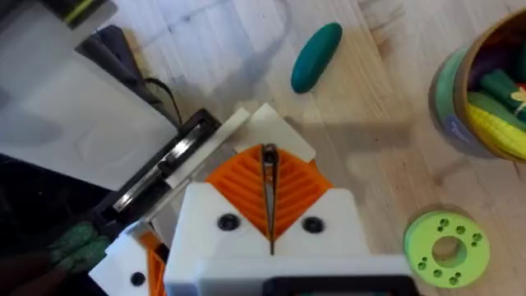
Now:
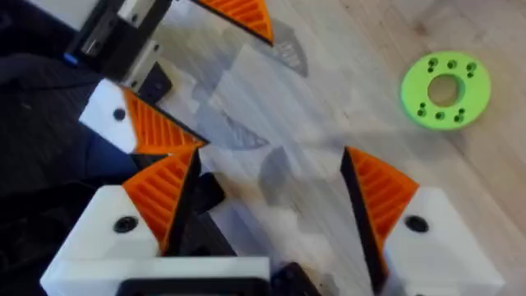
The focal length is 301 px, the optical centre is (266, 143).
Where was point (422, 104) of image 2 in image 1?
[424, 258]
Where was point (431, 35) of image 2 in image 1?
[446, 188]
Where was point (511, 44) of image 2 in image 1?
[514, 221]
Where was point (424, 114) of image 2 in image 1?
[424, 267]
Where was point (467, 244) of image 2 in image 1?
on the gripper
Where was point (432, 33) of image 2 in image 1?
[447, 186]
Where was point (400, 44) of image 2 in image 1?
[416, 190]
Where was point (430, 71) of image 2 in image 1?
[439, 229]
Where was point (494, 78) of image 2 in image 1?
[491, 246]
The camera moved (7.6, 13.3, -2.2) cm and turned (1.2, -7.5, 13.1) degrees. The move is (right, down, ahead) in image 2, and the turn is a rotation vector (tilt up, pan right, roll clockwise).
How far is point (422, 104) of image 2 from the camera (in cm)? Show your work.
In image 1: (424, 258)
Lens distortion: small
With the camera's turn undone = (424, 258) rotated by (-1.2, 7.5, -13.1) degrees = (505, 228)
Disparity in y = 228 - 104 = 124 px
Pixels from centre = 228 - 143 = 85 px
Depth = (focal length * move down - pixels from centre * move ahead) / disparity = (301 * 13.3 - 85 * (-2.2)) / 124 = (4003.3 - (-187)) / 124 = 4190.3 / 124 = 33.8 cm
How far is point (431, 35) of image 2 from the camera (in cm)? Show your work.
In image 1: (446, 188)
Lens distortion: small
With the camera's turn undone = (446, 188) rotated by (-1.2, 7.5, -13.1) degrees = (512, 148)
Disparity in y = 148 - 35 = 113 px
Pixels from centre = 148 - 143 = 5 px
Depth = (focal length * move down - pixels from centre * move ahead) / disparity = (301 * 13.3 - 5 * (-2.2)) / 113 = (4003.3 - (-11)) / 113 = 4014.3 / 113 = 35.5 cm
